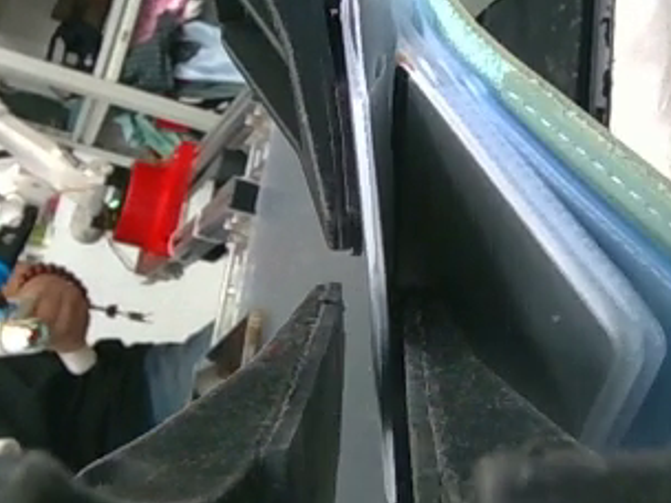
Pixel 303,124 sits 17 cm from the camera.
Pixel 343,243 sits 18 cm from the camera.
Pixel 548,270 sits 11 cm from the camera.
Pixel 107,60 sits 214 cm from the camera.
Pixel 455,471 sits 7 cm from the camera.
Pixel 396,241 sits 15 cm from the camera.
